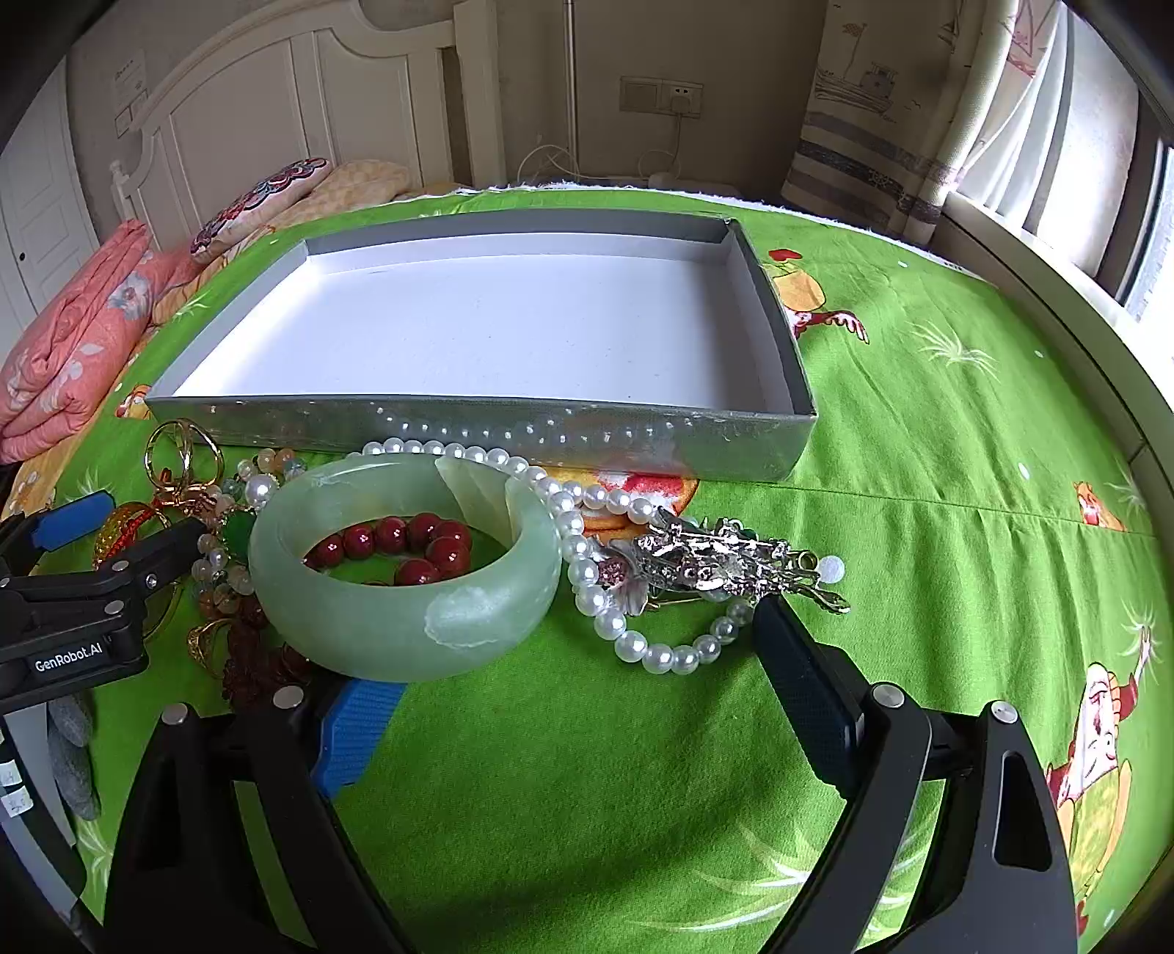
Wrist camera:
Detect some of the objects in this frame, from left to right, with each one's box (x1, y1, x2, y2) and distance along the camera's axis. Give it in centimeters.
- gray open box: [147, 208, 816, 481], 19.0 cm
- green jade bangle: [249, 455, 561, 682], 7.5 cm
- red bead bracelet: [305, 512, 472, 586], 11.8 cm
- white pearl necklace: [348, 437, 754, 676], 12.4 cm
- silver hair clip: [599, 508, 850, 614], 11.5 cm

